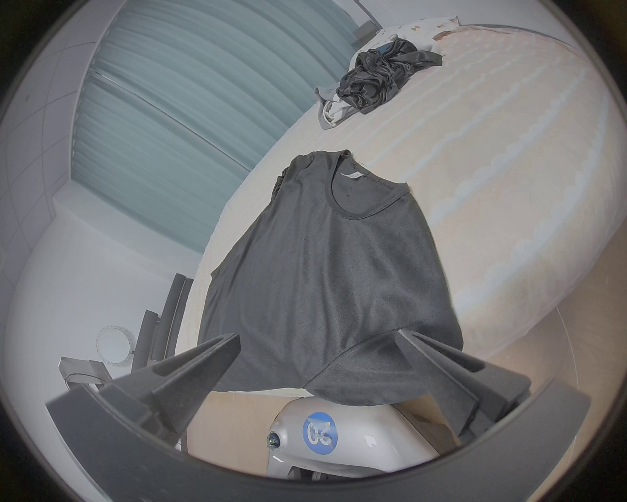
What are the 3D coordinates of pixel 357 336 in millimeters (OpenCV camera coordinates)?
(40, 78, 142)

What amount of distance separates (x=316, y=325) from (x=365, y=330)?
0.194 feet

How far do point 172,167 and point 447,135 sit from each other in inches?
87.88

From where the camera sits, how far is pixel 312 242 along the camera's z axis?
25.0cm

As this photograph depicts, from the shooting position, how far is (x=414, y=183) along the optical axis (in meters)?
0.171

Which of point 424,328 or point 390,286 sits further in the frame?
point 390,286

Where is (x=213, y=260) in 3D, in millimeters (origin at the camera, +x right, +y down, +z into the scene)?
(-480, 47, 739)

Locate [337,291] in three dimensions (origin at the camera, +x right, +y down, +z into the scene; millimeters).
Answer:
(26, 43, 176)

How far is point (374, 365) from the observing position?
0.121 m

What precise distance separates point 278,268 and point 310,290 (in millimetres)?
98

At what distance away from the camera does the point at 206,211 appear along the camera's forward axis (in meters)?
1.886

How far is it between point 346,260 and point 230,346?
14.2 centimetres

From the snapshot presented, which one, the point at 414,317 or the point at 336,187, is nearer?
the point at 414,317

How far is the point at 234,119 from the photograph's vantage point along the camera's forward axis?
1.210m

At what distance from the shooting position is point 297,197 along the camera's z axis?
354mm

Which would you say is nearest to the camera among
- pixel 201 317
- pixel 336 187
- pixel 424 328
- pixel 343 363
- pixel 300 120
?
pixel 424 328

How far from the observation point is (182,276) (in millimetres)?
2004

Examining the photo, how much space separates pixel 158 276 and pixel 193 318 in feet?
6.465

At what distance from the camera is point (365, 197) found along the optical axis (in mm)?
218

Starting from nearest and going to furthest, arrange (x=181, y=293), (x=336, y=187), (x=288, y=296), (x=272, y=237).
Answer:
(x=288, y=296) < (x=336, y=187) < (x=272, y=237) < (x=181, y=293)

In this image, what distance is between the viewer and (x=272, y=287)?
0.265m

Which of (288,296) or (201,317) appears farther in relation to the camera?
(201,317)

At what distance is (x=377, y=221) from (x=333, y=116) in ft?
1.397
